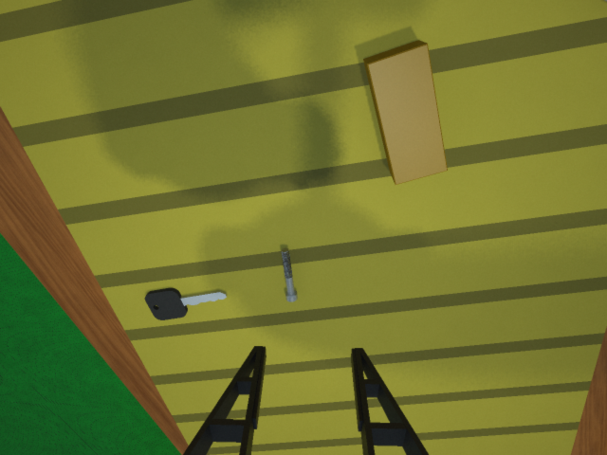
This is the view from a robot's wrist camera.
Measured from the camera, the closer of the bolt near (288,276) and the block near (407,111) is the block.
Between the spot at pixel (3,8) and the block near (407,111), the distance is 19 cm.
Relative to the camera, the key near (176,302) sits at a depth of 26 cm.
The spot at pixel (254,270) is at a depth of 25 cm.
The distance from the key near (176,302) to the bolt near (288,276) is 8 cm.
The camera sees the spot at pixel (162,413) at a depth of 33 cm.
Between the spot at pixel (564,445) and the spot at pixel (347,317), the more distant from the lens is the spot at pixel (564,445).
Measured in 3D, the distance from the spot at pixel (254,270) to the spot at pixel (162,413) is 18 cm.
